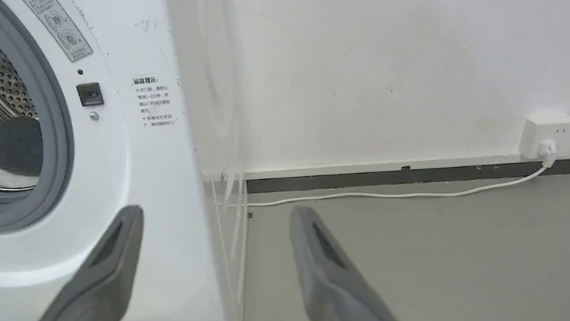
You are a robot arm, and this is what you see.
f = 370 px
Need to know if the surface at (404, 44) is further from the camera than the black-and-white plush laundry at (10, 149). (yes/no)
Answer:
yes
